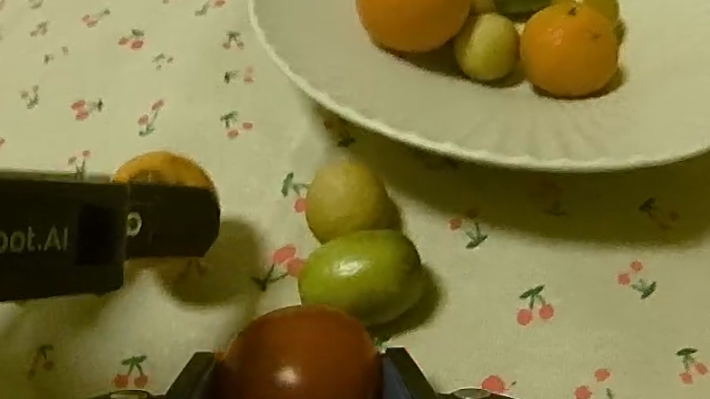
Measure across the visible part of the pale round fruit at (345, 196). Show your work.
Actual size ~ 2.4 cm
Opposite edges: (304, 203), (386, 190)
Apparent size = sqrt((386 - 304)**2 + (203 - 190)**2) = 83 px
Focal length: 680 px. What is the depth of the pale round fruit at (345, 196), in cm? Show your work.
Depth = focal length * actual size / apparent size = 680 * 2.4 / 83 = 19.7 cm
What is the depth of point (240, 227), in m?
0.216
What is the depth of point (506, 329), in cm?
17.6
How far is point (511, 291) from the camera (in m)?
0.183
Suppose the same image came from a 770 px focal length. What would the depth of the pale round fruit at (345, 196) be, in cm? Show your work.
Depth = focal length * actual size / apparent size = 770 * 2.4 / 83 = 22.3 cm
